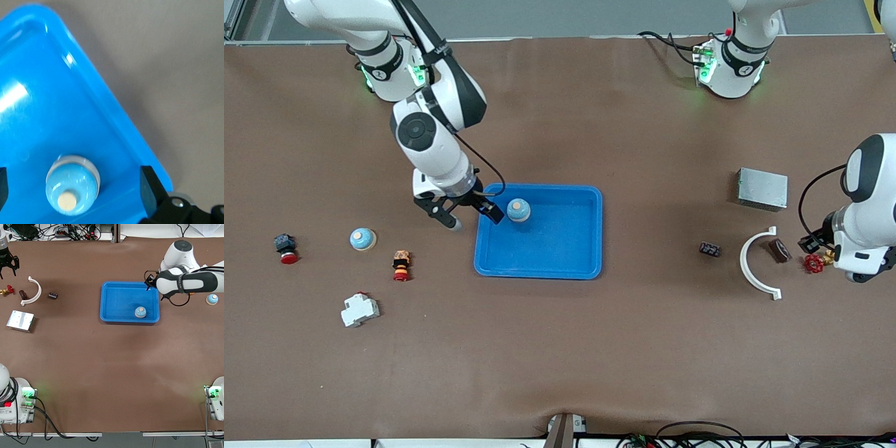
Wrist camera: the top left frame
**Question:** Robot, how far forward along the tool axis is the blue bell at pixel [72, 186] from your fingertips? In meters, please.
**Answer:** 0.072 m.

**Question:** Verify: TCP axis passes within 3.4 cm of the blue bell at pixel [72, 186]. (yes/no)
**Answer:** No.

